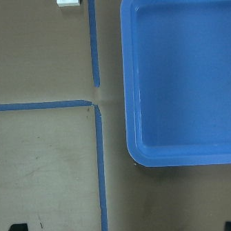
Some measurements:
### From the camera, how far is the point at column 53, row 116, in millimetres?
506 mm

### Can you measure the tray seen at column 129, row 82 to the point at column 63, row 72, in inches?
4.3 in

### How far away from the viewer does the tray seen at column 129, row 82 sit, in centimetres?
46.6 cm

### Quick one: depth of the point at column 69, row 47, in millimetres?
496 mm

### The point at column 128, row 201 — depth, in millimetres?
518 mm

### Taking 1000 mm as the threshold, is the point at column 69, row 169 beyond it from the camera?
No

